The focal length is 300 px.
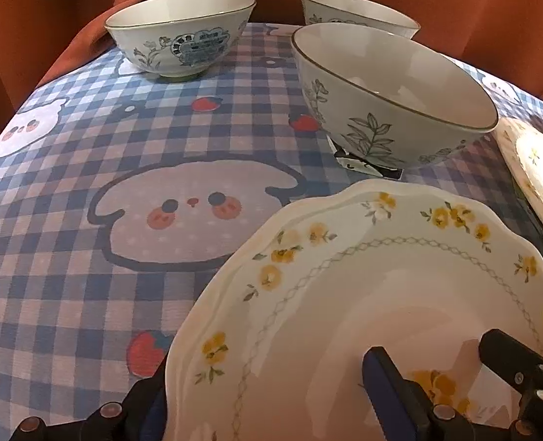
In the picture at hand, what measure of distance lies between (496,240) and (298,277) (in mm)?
100

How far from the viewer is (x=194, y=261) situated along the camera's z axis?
132 millimetres

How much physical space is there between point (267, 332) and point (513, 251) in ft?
0.401

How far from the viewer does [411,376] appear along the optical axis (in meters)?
0.098

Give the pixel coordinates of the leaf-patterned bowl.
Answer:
(392, 100)

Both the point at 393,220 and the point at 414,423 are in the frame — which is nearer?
the point at 414,423

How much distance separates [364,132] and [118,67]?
0.277 meters

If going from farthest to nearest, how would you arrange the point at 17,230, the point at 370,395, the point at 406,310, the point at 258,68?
the point at 258,68
the point at 17,230
the point at 406,310
the point at 370,395

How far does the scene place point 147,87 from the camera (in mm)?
235

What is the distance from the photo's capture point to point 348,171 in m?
0.175

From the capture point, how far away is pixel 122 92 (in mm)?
231

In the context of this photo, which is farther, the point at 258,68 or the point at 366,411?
the point at 258,68

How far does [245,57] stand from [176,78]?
7.6 cm

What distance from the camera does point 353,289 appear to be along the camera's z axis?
110mm

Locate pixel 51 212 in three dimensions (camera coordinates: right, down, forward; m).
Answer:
(-0.131, -0.010, 0.146)

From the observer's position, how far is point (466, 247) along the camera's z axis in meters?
0.120

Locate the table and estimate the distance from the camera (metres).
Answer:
(77, 272), 0.124 metres

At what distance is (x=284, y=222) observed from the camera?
100 millimetres

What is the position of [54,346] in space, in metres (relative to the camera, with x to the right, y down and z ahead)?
(-0.098, 0.051, 0.101)
